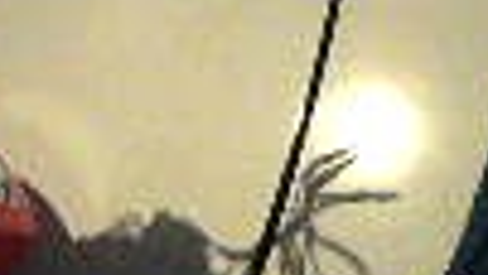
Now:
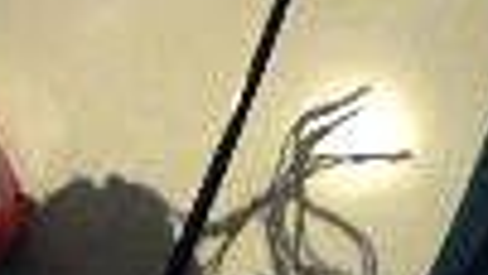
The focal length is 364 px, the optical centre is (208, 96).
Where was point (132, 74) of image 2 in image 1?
[179, 97]
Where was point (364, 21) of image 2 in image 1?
[382, 35]
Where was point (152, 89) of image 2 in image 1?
[199, 109]
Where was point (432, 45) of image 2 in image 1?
[442, 52]
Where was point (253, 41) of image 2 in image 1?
[287, 59]
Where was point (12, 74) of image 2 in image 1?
[58, 103]
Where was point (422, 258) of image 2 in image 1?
[450, 237]
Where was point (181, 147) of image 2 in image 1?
[233, 159]
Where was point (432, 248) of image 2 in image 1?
[457, 228]
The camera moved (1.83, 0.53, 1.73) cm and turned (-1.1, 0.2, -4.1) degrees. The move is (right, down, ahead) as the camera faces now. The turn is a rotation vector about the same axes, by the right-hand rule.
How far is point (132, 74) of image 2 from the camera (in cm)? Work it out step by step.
Same point in image 1: (179, 97)
Lens distortion: small
Without the rotation = (179, 97) rotated by (1.1, -0.2, 4.1) degrees = (178, 88)
Parallax in x = 178 - 132 = 46 px
Pixels from centre = 178 - 208 = -30 px
Depth = (focal length * move right - pixels from centre * move ahead) / parallax = (364 * 1.83 - (-30) * 1.73) / 46 = (666.12 - (-51.9)) / 46 = 718.02 / 46 = 15.6 cm
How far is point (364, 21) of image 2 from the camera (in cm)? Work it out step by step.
Same point in image 1: (382, 35)
Lens distortion: too large to triangulate
Depth by eye ~ 14.3 cm
